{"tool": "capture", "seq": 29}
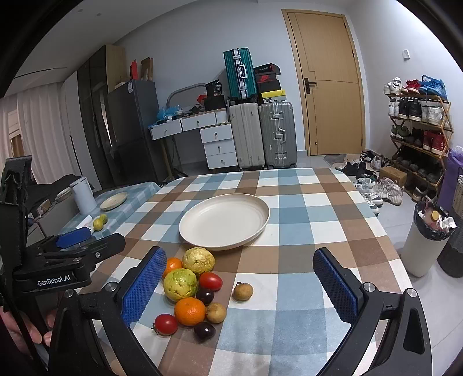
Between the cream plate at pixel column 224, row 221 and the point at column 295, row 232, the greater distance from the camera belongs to the cream plate at pixel column 224, row 221.
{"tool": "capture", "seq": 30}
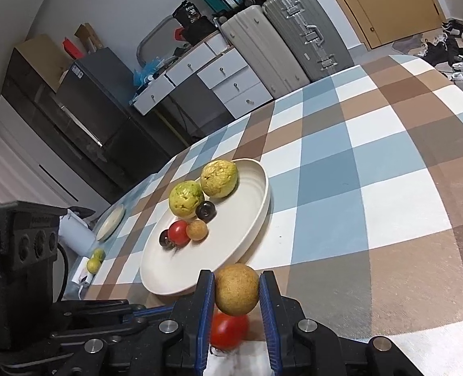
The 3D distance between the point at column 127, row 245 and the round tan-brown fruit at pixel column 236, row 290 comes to 42cm.
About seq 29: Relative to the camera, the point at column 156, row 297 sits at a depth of 24cm.
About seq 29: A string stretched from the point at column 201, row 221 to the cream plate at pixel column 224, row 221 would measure 6cm.
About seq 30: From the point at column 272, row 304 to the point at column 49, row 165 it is 373cm.
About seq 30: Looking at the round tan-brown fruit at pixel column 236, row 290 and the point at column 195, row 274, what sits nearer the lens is the round tan-brown fruit at pixel column 236, row 290.
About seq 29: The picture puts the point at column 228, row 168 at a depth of 218cm.
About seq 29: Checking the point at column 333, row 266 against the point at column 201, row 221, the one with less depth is the point at column 333, row 266.
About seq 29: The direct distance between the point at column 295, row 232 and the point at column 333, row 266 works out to 27cm.
